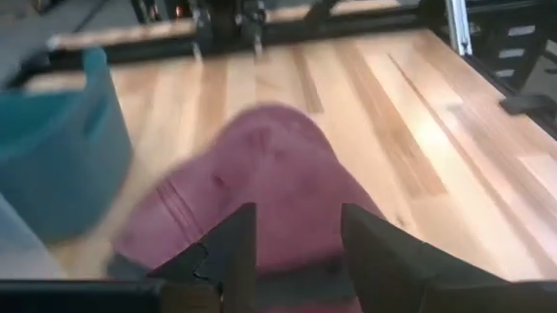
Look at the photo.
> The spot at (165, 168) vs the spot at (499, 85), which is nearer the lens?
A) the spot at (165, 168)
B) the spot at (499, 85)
A
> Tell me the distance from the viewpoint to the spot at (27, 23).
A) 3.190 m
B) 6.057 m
A
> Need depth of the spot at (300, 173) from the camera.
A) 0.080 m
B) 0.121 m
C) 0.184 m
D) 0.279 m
C
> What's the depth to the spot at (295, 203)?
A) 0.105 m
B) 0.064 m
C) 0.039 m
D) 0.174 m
D
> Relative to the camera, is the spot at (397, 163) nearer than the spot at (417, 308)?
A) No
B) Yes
A
